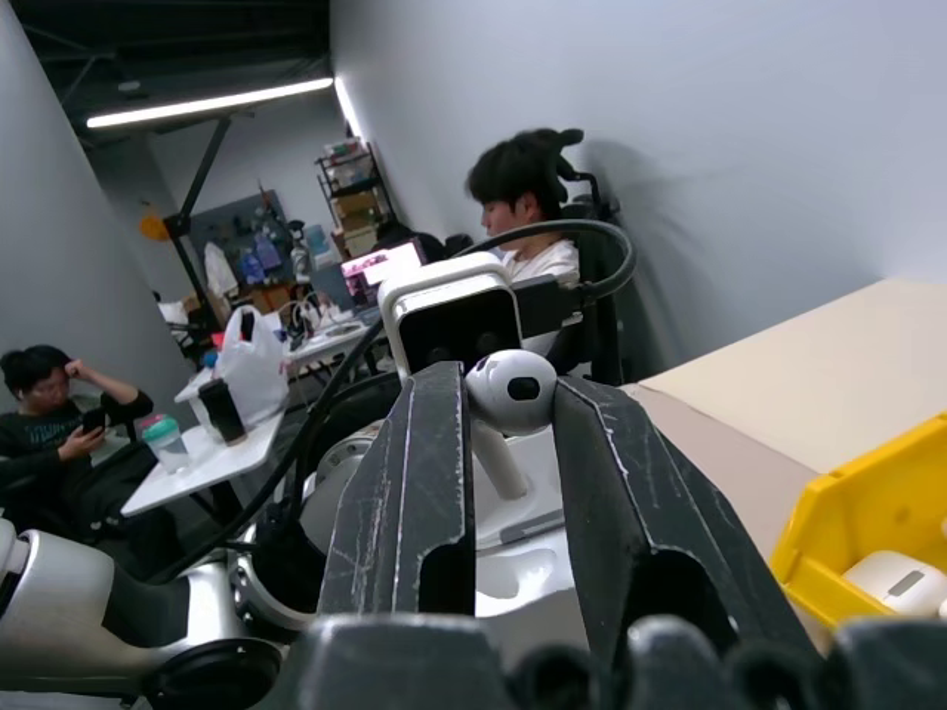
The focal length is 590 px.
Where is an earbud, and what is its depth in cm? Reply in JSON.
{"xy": [511, 385], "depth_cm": 10.2}
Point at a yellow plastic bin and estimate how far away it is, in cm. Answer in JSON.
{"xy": [882, 502], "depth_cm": 32.7}
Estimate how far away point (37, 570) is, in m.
0.248
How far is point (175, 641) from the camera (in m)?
0.290
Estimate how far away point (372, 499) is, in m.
0.063
